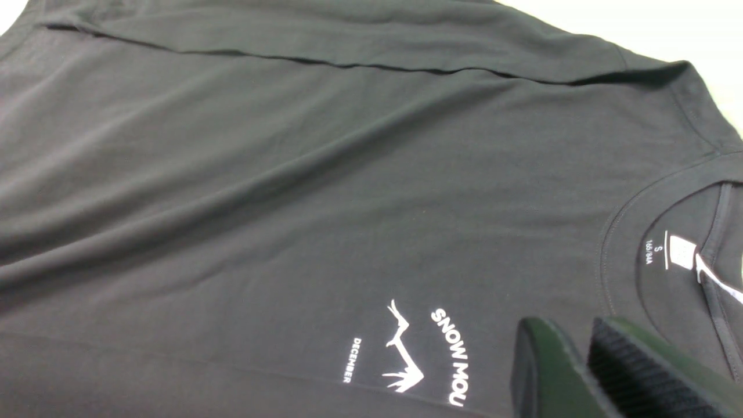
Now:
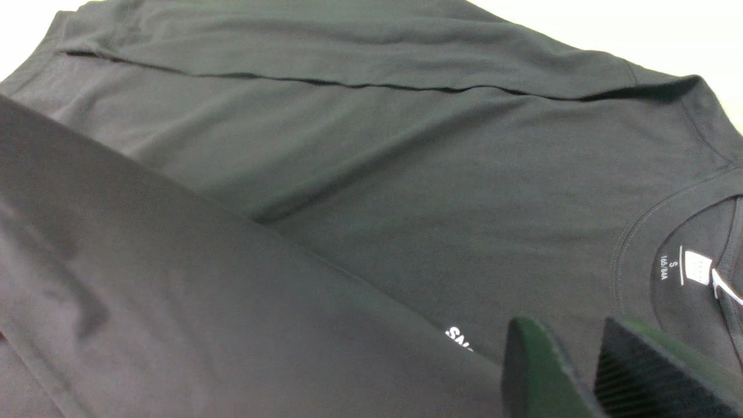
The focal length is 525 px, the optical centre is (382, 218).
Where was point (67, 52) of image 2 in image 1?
[48, 26]
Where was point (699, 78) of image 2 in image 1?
[688, 64]
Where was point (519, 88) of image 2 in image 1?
[509, 71]
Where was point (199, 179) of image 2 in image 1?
[184, 158]
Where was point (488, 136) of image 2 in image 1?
[477, 118]
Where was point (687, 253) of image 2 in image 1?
[672, 238]
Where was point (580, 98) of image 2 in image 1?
[570, 83]
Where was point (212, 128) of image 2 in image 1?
[197, 105]
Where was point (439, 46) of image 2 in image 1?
[429, 27]
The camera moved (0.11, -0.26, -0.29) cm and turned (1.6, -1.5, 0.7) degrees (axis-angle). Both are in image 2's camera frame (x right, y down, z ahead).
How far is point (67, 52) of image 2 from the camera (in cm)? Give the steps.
Same point in image 1: (48, 26)
Lens distortion: small
Without the rotation = (48, 26) rotated by (-1.6, 1.5, -0.7) degrees = (68, 49)
Parallax in y = 49 - 52 = -3 px, too small to triangulate
Depth ≈ 53.4 cm
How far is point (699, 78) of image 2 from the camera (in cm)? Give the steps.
Same point in image 1: (688, 64)
Lens distortion: small
Without the rotation = (688, 64) rotated by (-1.6, 1.5, -0.7) degrees = (702, 74)
Parallax in y = 74 - 78 = -4 px, too small to triangulate
Depth ≈ 44.5 cm
